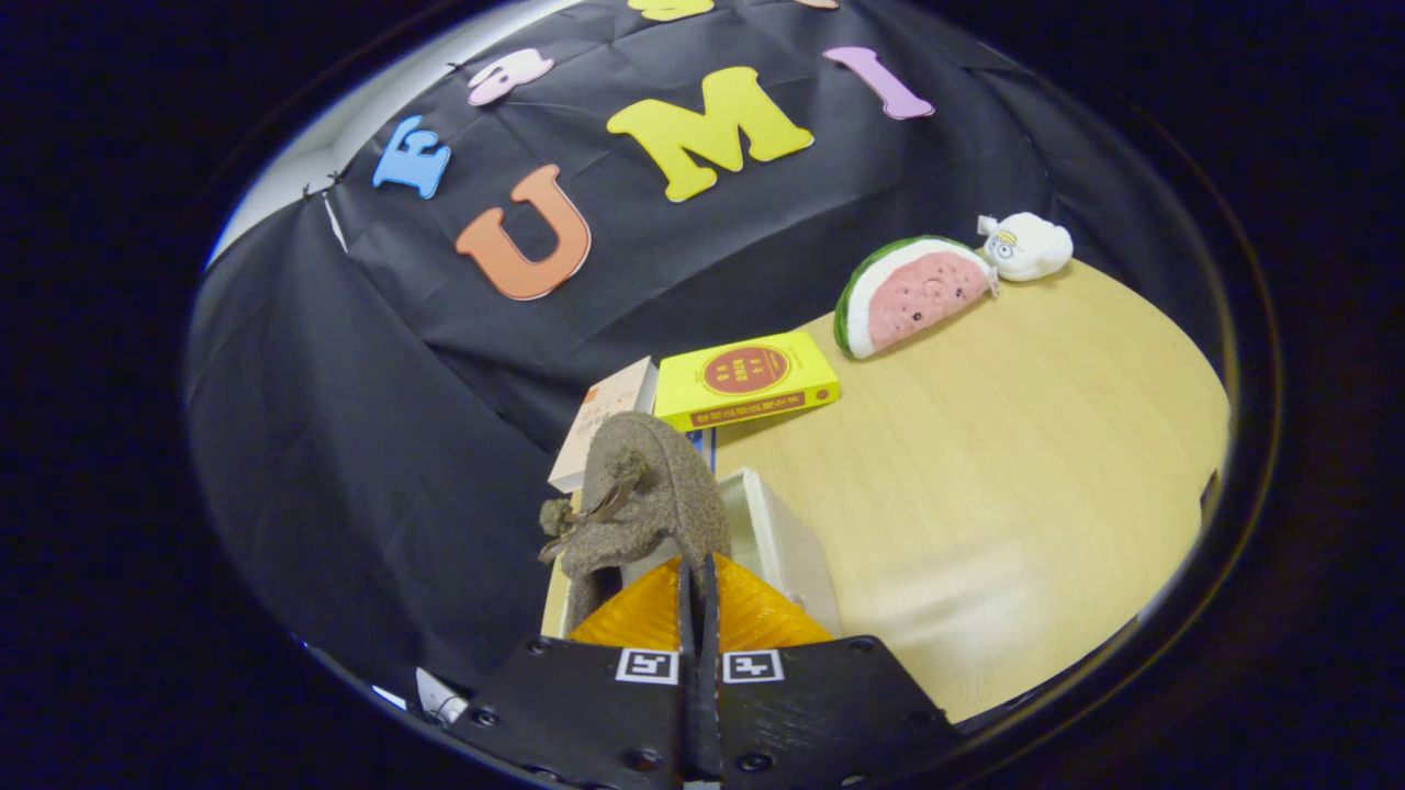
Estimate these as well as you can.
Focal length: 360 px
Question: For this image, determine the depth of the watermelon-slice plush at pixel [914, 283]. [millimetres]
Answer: I'd estimate 437 mm.

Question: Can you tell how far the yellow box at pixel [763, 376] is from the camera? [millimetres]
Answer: It's 500 mm away.

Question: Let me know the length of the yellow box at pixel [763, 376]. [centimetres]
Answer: Probably 25.8 cm.

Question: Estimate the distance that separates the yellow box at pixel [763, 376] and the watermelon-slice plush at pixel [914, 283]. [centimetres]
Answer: About 28.7 cm, straight-line.

